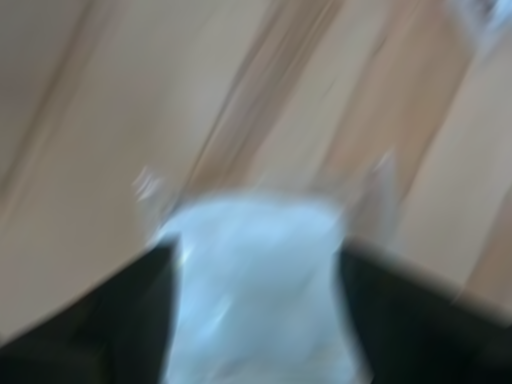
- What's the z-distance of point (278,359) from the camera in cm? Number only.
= 14.7
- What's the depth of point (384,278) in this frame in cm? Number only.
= 8.6
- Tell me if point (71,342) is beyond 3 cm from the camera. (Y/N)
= Y.
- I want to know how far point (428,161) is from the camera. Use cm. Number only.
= 17.8
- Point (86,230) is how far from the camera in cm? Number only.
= 14.1
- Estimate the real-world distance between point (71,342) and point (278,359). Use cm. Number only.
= 10.3
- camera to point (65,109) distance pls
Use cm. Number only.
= 13.4
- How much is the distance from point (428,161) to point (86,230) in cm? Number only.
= 13.6
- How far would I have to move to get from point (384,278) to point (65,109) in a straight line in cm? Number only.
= 11.0
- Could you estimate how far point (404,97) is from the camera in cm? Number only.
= 17.1
